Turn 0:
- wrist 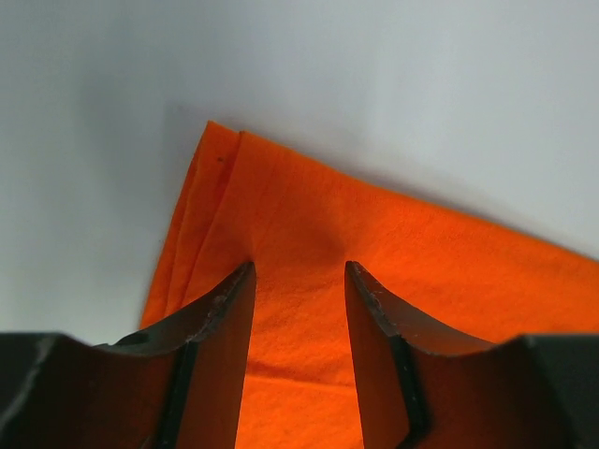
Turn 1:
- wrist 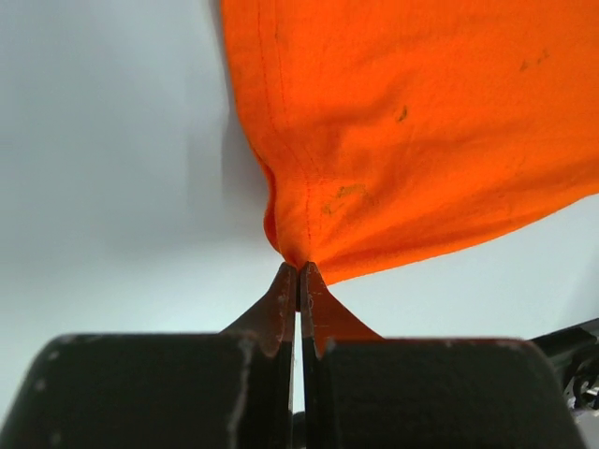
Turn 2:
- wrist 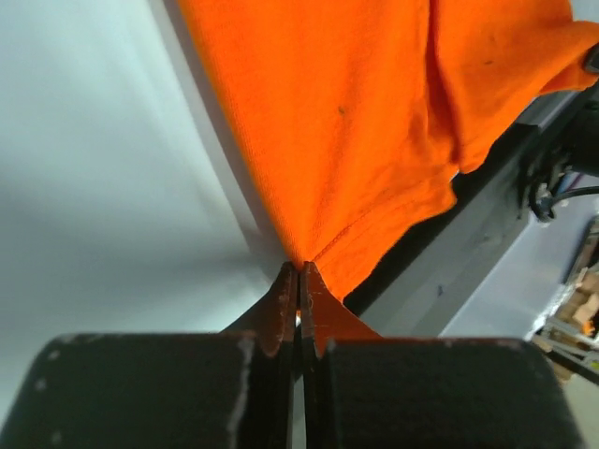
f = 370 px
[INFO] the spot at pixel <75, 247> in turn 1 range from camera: 13 cm.
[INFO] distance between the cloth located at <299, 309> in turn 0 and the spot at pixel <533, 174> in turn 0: 13 cm.
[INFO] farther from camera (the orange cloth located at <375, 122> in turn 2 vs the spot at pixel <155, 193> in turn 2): The orange cloth located at <375, 122> in turn 2.
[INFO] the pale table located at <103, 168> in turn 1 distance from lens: 13 cm.
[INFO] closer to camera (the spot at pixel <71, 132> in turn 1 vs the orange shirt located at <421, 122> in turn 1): The spot at pixel <71, 132> in turn 1.
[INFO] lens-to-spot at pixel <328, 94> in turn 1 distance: 15 cm.
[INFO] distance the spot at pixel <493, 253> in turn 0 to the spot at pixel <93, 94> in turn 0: 18 cm.
